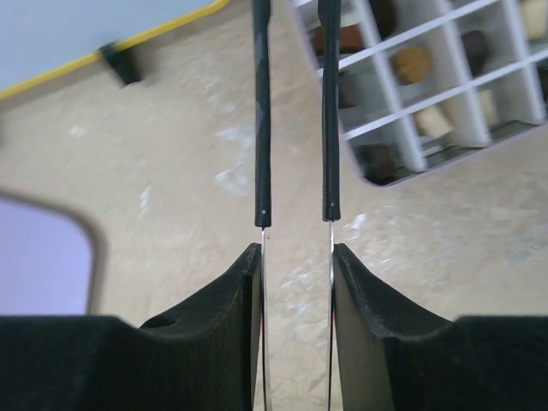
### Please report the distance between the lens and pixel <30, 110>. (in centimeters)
approximately 32.5 cm

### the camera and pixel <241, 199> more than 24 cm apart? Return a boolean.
true

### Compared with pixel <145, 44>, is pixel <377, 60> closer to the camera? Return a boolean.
true

